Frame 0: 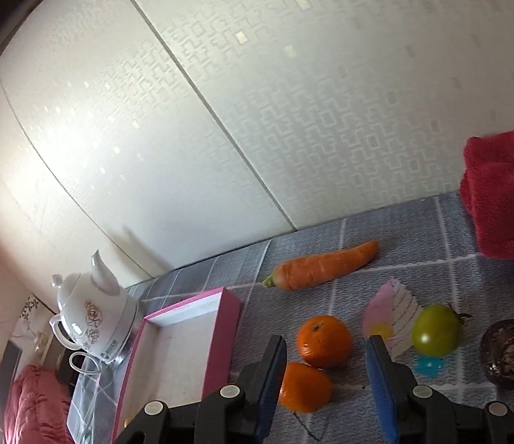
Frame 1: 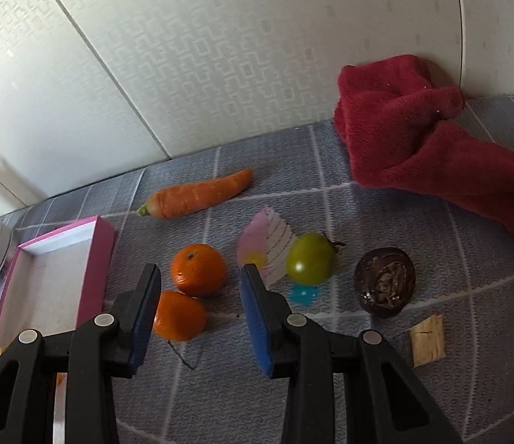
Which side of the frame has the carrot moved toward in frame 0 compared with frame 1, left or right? right
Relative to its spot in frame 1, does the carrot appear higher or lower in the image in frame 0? lower
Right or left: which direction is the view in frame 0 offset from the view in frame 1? left
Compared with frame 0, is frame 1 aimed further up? no
